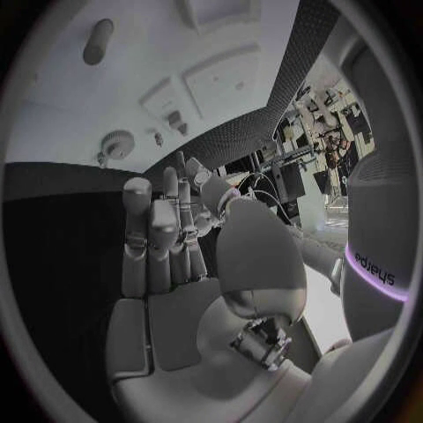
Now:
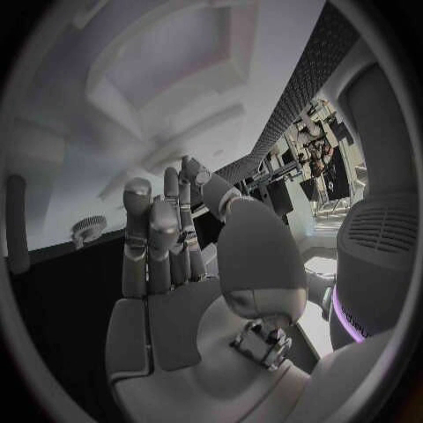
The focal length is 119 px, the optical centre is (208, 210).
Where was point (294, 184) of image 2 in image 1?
[308, 174]
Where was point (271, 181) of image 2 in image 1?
[284, 164]
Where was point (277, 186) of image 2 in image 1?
[290, 169]
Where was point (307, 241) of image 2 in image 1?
[316, 234]
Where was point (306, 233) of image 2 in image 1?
[315, 227]
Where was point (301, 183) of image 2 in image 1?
[315, 174]
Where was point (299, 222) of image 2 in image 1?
[309, 215]
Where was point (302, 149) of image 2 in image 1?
[318, 138]
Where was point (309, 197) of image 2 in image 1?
[322, 190]
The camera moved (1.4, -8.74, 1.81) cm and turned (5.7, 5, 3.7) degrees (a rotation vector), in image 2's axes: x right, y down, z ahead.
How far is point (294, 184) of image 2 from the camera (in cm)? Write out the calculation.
In image 1: (308, 174)
Lens distortion: too large to triangulate
Estimated depth ≈ 270.5 cm
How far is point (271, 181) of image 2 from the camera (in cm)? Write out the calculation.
In image 1: (284, 164)
Lens distortion: too large to triangulate
Estimated depth ≈ 116.7 cm
